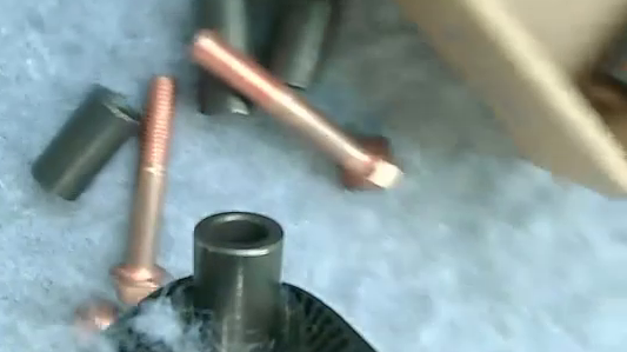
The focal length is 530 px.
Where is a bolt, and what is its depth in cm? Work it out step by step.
Position in the image: (364, 160)
Edge pixels: (192, 54), (395, 181)
Size in the image = √((395 - 192)² + (181 - 54)²) = 239 px
Physical size ≈ 7.4 cm
Depth = focal length · physical size / size in the image = 530 · 7.4 / 239 = 16.4 cm
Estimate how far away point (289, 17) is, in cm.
15.5
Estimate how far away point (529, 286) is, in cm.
19.2
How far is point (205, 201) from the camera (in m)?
0.18
